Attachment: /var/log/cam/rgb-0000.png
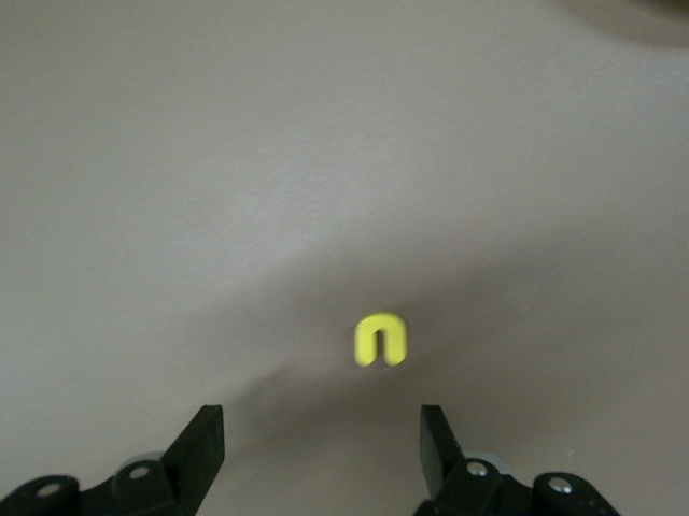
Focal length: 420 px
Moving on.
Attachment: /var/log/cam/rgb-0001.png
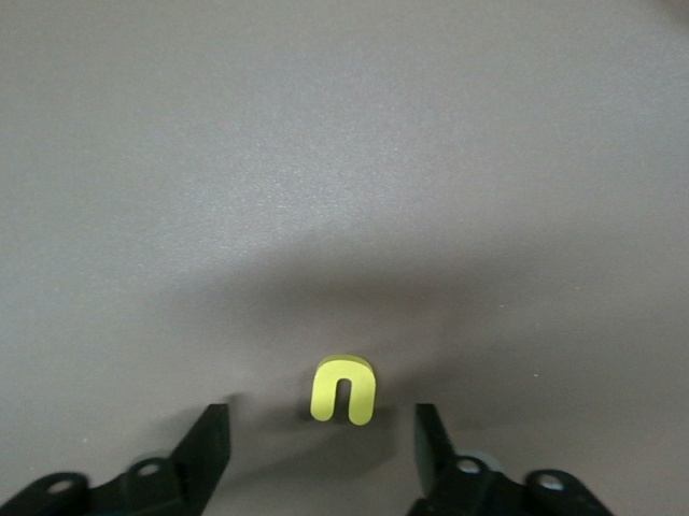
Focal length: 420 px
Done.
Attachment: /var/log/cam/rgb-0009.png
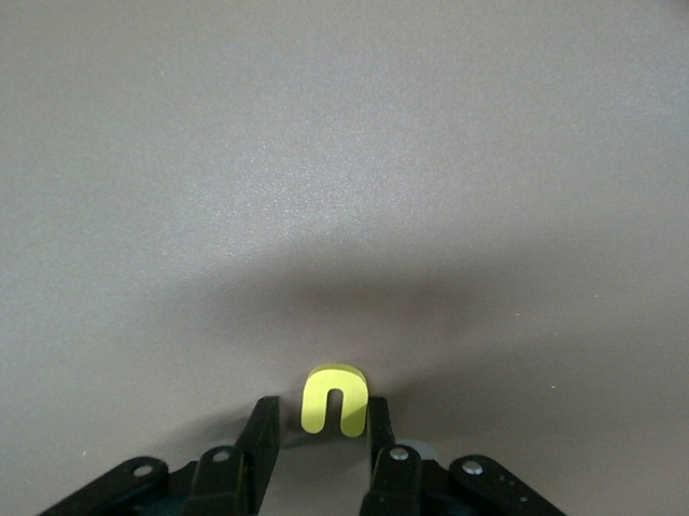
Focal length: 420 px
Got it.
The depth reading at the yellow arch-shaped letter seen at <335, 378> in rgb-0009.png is 5.7 inches.
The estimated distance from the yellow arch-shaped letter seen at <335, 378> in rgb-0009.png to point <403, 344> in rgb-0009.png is 1.1 inches.
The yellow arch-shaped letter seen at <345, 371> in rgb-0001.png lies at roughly 6.1 inches from the camera.
